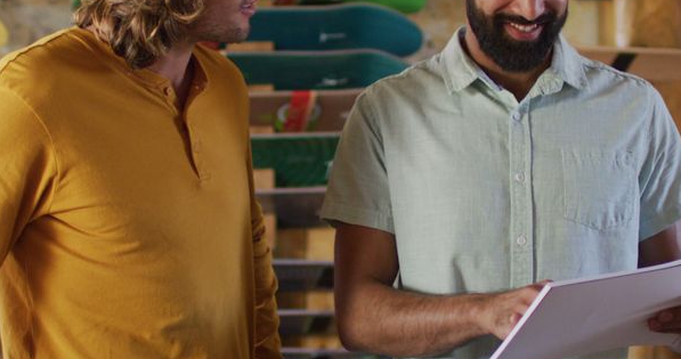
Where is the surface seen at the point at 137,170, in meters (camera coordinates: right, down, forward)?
(-0.28, -0.01, 1.58)

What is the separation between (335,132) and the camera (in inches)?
124

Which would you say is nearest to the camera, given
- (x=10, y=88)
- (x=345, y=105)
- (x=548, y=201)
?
(x=10, y=88)

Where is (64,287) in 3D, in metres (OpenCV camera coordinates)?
(-0.37, 0.15, 1.57)

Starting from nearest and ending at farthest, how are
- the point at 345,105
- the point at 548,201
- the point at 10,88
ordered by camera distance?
the point at 10,88, the point at 548,201, the point at 345,105

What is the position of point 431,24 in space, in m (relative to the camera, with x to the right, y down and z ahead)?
(0.27, -0.46, 3.43)

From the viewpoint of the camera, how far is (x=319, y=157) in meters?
3.14

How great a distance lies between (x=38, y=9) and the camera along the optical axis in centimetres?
335

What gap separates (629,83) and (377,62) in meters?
1.28

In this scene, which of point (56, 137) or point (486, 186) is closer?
point (56, 137)

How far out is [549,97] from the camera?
1829 millimetres

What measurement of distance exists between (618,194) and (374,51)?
1.35 meters

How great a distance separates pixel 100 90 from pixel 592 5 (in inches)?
87.6

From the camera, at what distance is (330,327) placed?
3.29 metres

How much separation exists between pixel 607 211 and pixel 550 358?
289 mm

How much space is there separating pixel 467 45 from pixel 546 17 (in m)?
0.15

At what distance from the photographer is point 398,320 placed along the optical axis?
1745 millimetres

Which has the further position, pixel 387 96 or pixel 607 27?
pixel 607 27

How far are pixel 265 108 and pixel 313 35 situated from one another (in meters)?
0.24

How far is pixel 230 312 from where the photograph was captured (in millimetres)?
1690

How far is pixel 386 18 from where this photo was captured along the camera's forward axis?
10.2 feet

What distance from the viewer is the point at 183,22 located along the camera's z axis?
5.41ft

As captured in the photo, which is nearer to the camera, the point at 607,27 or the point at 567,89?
the point at 567,89
